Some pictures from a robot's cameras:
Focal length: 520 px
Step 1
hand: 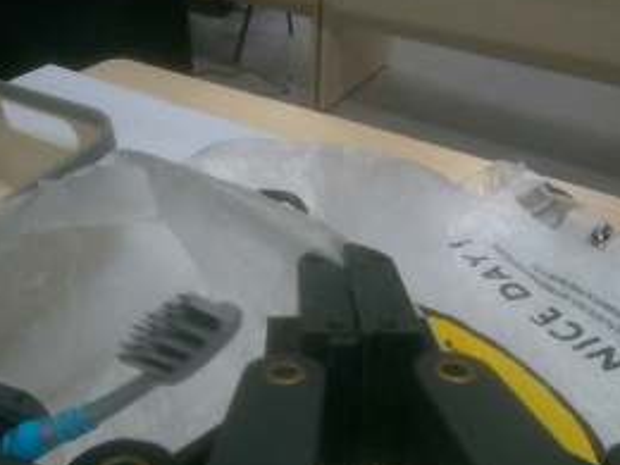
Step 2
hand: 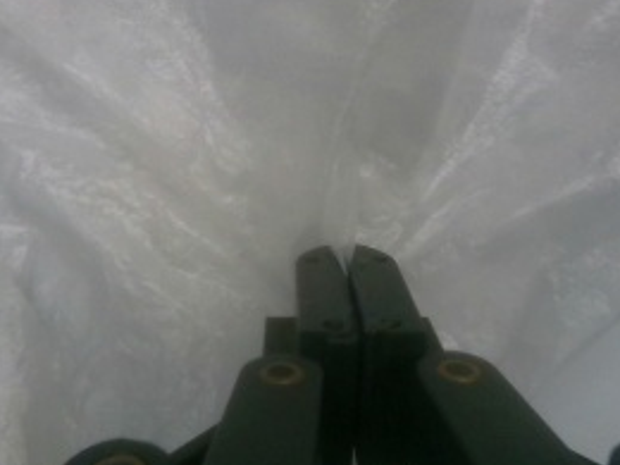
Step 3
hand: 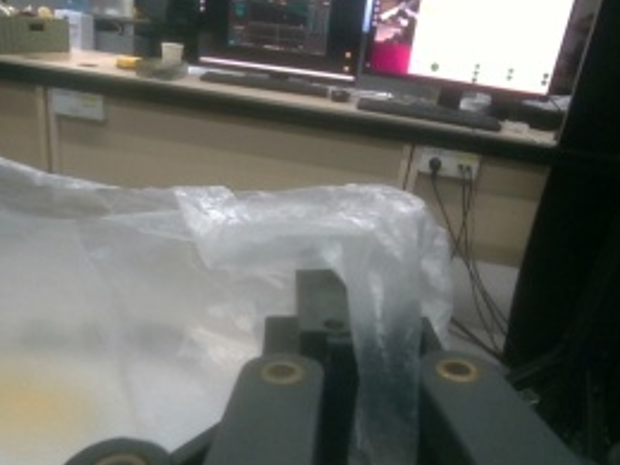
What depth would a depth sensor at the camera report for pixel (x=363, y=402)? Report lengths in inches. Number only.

3.1

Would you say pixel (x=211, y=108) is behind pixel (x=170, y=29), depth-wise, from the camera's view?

no

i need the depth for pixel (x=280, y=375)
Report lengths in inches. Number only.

2.8

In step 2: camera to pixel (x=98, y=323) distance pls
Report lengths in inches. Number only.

4.0

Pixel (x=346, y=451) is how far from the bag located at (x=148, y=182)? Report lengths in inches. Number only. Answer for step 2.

2.8

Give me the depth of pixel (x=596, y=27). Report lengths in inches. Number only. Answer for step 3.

43.6

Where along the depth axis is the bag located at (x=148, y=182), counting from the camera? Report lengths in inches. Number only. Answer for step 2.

4.5

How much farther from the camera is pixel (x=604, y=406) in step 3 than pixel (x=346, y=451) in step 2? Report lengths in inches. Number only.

45.3

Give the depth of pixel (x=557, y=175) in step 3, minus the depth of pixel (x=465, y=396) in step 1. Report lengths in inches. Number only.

46.1

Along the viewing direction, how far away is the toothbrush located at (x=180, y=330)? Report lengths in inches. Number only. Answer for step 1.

6.1

